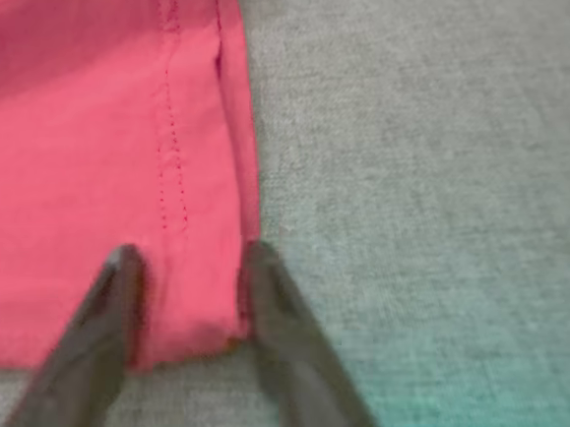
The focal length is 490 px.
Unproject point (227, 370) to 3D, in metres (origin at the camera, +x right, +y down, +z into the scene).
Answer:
(-0.011, 0.030, 0.093)

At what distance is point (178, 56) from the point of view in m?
0.14

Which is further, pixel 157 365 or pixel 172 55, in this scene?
pixel 172 55

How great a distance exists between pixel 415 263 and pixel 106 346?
0.201ft

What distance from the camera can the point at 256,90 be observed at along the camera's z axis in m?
0.13

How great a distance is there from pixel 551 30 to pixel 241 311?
0.357 ft

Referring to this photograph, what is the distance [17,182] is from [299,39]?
89 millimetres

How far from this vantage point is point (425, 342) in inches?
3.68

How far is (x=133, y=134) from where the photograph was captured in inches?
4.88

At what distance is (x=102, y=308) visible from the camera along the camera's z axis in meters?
0.08

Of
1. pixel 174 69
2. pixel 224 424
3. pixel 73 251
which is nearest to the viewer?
pixel 224 424

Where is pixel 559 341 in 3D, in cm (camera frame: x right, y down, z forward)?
(4.7, 2.2, 9.4)

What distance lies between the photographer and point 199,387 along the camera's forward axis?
0.09 meters

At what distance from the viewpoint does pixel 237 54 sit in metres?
0.14

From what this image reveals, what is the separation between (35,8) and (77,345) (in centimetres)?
11.3

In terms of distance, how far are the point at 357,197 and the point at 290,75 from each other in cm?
4.4

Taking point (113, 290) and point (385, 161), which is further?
point (385, 161)

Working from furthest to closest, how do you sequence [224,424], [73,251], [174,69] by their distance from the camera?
[174,69] > [73,251] > [224,424]

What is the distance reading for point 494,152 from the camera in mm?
116

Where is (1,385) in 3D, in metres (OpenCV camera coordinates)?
(-0.059, 0.037, 0.092)

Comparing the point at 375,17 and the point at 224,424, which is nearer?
the point at 224,424

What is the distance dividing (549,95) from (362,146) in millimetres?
45

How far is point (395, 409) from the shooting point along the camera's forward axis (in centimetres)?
8.7
